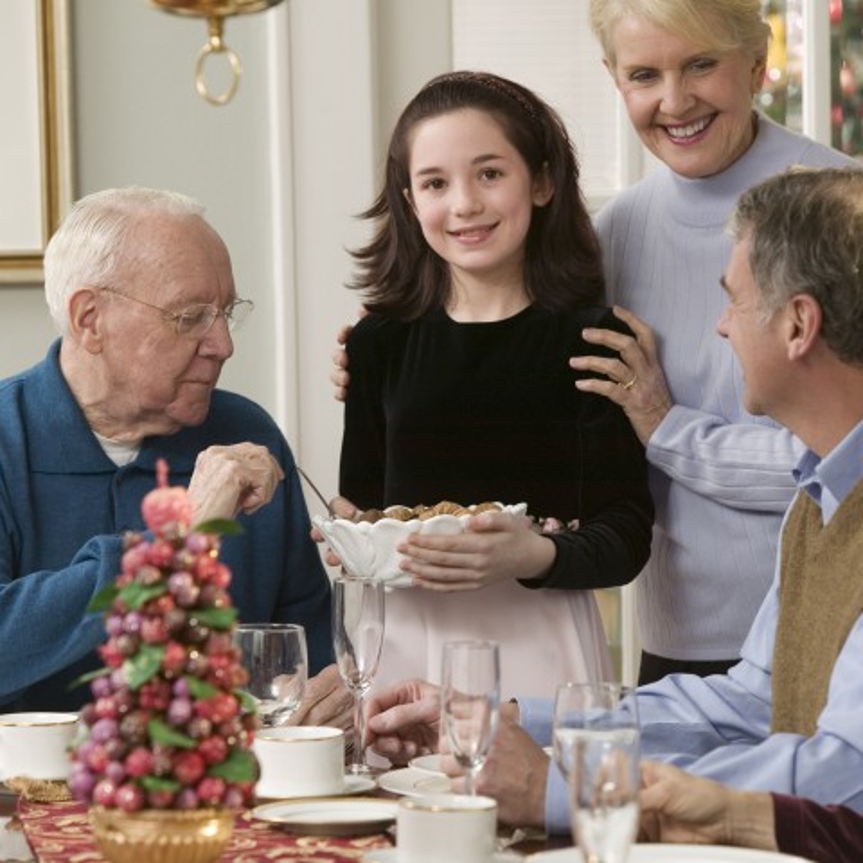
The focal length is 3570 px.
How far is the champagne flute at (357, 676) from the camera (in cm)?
364.5
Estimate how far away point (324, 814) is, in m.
3.442
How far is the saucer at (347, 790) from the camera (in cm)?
357.6
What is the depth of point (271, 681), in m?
3.650
